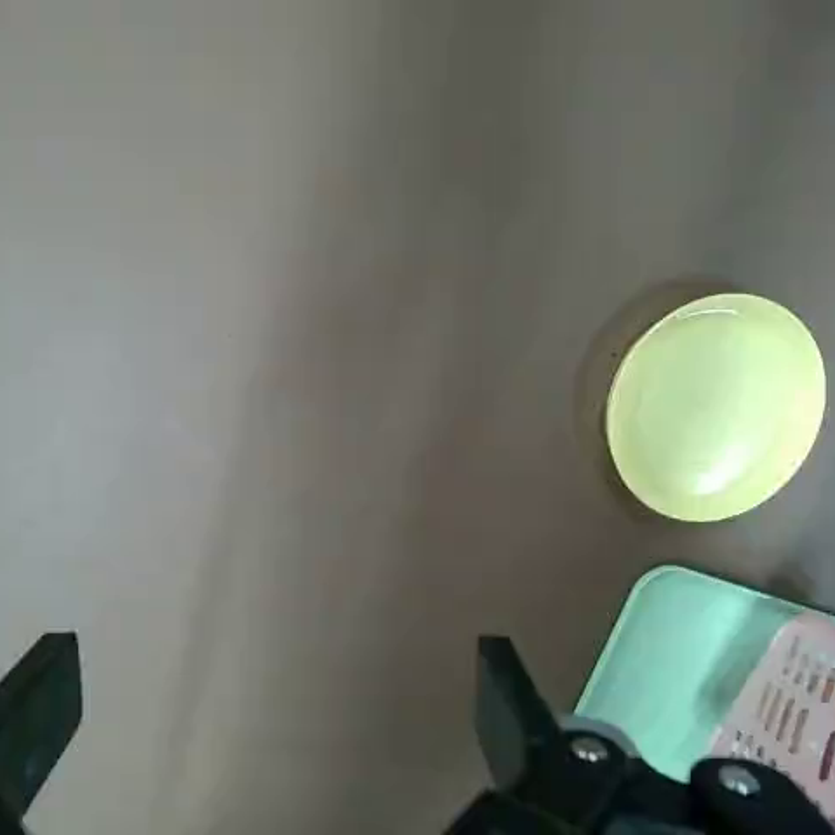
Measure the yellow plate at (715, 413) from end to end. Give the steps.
Actual span ≈ 18.5 cm
Edge pixels: (632, 491), (800, 322)
Span in the image = √((800 - 632)² + (491 - 322)²) = 238 px
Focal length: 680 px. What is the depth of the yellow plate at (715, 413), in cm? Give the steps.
Depth = focal length × actual span / span in the image = 680 × 18.5 / 238 = 52.9 cm
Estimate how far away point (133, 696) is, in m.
0.55
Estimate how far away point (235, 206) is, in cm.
48.1
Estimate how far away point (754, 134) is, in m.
0.51
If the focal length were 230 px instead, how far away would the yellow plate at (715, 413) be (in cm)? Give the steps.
Depth = focal length × actual span / span in the image = 230 × 18.5 / 238 = 17.9 cm
